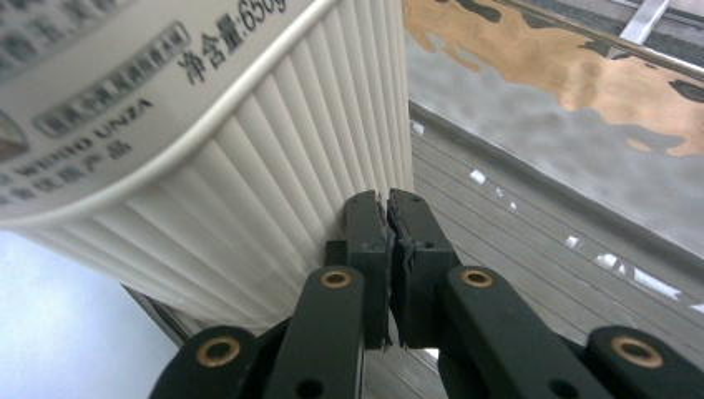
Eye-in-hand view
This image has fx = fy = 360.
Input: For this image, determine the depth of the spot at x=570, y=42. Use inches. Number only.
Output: 5.0
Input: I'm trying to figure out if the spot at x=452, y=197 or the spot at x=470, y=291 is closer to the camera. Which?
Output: spot at x=470, y=291
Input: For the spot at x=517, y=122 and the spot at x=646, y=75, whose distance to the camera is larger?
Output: spot at x=517, y=122
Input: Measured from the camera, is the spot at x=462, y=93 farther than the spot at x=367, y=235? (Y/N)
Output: Y
